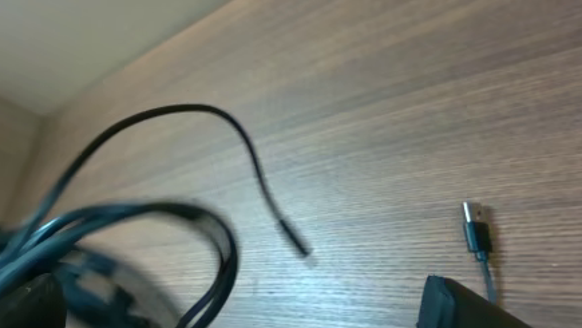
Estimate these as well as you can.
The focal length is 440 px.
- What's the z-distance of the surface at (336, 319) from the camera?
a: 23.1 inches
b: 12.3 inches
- b
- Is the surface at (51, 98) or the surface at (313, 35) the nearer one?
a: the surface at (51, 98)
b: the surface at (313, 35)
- b
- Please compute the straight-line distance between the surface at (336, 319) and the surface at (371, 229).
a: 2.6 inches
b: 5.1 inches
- a
